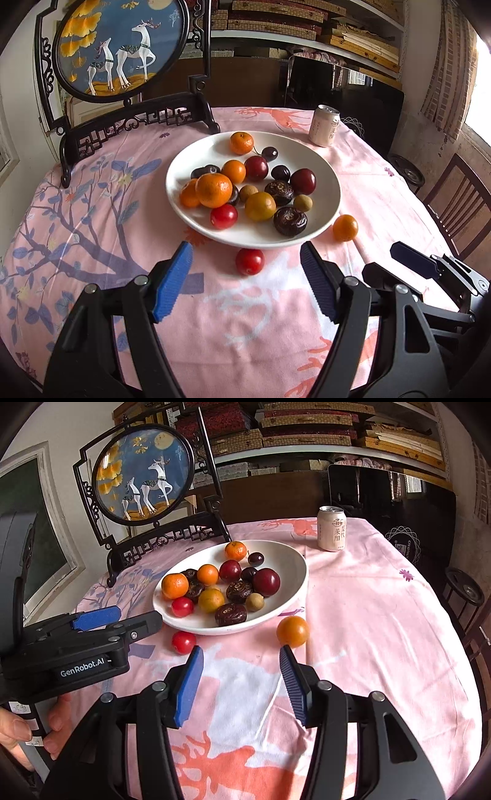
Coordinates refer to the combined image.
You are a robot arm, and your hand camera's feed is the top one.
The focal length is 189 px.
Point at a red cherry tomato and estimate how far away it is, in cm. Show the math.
Location: (249, 261)
Opposite edges: (235, 261), (265, 263)
Size in the image = √((265 − 235)² + (263 − 261)²) = 30 px
Actual size ≈ 3.1 cm
Distance = focal length × actual size ÷ size in the image = 189 × 3.1 ÷ 30 = 19.5 cm
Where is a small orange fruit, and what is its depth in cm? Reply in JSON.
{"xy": [345, 227], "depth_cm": 21.4}
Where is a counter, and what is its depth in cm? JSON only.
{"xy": [92, 214], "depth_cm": 22.7}
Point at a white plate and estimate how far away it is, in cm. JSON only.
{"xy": [330, 172], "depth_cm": 28.5}
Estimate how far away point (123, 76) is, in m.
0.276
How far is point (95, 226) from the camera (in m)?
0.213
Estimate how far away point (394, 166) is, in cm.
98.6
